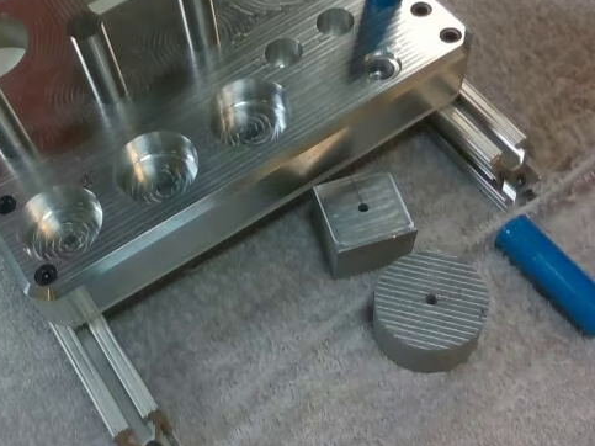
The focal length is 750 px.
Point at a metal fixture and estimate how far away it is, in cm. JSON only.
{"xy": [476, 133], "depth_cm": 37.6}
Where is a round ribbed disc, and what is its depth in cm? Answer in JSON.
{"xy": [431, 296], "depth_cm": 33.6}
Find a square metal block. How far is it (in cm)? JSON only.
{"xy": [366, 224], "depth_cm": 35.5}
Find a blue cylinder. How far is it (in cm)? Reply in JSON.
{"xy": [558, 277], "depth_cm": 34.6}
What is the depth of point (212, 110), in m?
0.363
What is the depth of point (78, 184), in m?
0.354
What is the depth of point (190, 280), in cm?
38.8
